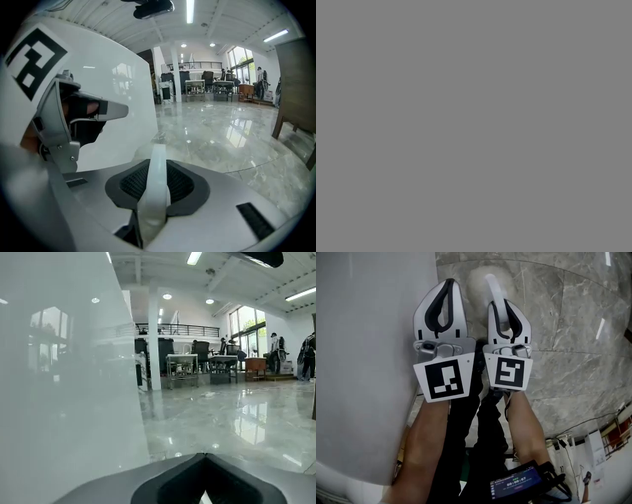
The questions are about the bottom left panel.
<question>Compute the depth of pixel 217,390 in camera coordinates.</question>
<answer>2.06 m.</answer>
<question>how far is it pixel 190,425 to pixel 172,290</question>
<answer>3.69 m.</answer>
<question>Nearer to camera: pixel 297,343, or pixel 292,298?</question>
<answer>Pixel 292,298.</answer>
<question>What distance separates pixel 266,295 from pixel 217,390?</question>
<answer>3.76 m.</answer>
